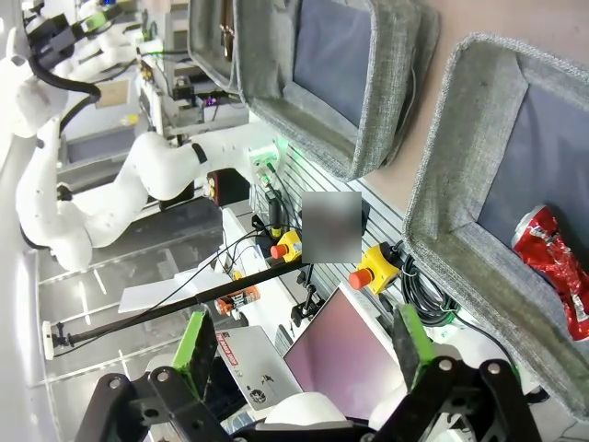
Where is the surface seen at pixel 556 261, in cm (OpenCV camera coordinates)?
(22.1, 2.8, 22.0)

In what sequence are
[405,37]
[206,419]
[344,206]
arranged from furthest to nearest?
[344,206]
[405,37]
[206,419]

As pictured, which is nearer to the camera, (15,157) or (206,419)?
(206,419)

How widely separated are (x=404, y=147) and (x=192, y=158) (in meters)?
0.598

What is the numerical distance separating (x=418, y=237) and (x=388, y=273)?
12.75 inches

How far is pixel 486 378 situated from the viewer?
0.295 ft

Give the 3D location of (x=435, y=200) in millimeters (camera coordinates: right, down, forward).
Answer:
(146, -28, 324)

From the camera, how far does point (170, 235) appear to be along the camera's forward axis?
3.673 meters

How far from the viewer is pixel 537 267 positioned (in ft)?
0.794

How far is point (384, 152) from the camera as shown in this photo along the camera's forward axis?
1.238 ft

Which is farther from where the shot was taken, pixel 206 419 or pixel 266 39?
pixel 266 39

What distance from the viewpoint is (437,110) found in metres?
0.246

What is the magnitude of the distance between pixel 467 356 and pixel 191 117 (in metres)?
2.393

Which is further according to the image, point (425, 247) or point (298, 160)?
point (298, 160)

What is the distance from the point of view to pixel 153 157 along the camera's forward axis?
75.9 centimetres

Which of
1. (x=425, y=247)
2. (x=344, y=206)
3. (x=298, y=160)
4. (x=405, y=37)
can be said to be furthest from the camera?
(x=298, y=160)

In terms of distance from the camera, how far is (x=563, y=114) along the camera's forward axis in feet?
0.684

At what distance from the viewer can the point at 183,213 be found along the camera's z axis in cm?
388.6

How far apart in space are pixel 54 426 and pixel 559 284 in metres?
3.361

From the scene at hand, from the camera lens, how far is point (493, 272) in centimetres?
30.9

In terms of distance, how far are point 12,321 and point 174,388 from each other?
10.403ft

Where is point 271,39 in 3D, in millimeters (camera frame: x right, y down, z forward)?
(-40, -317, 503)

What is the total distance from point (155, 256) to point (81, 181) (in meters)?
1.840
